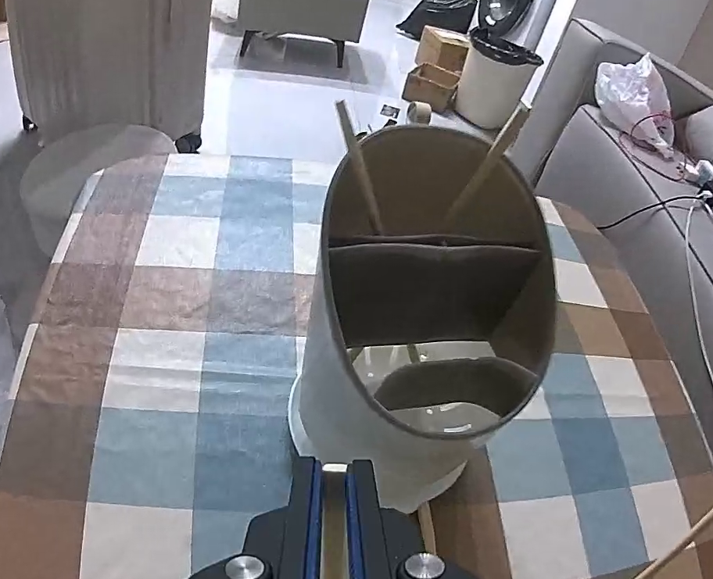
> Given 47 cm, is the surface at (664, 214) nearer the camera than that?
no
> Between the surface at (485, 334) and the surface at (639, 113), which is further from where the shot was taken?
the surface at (639, 113)
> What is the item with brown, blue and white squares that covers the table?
A checked tablecloth
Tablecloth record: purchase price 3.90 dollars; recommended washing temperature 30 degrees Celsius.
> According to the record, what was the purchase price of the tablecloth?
3.90 dollars
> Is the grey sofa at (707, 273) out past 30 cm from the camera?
yes
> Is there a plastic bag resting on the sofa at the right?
Yes, a plastic bag is resting on the sofa at the right.
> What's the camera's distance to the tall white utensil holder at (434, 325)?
about 23.2 cm
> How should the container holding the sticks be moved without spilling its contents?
It should be gripped firmly by its outer wall and kept upright while it is moved.
